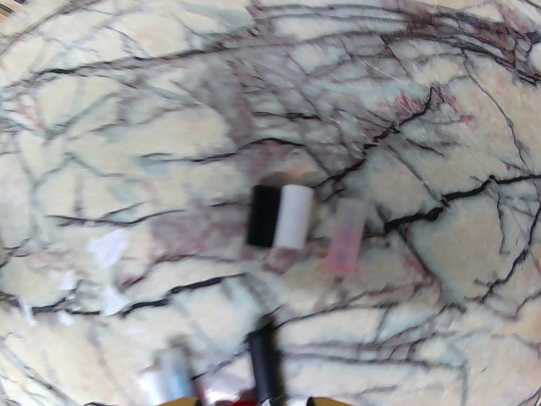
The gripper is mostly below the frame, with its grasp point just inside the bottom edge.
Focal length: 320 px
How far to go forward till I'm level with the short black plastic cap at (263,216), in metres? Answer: 0.086 m ahead.
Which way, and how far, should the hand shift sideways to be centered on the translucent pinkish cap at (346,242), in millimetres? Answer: Roughly 44 mm right.
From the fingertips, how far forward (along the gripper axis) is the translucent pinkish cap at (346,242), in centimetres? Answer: Still 8.1 cm.
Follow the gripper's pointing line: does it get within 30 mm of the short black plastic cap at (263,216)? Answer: Yes
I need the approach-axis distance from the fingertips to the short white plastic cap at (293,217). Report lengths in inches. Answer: 3.2 in along the approach axis.
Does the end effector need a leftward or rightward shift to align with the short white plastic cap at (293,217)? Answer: Right, I think.
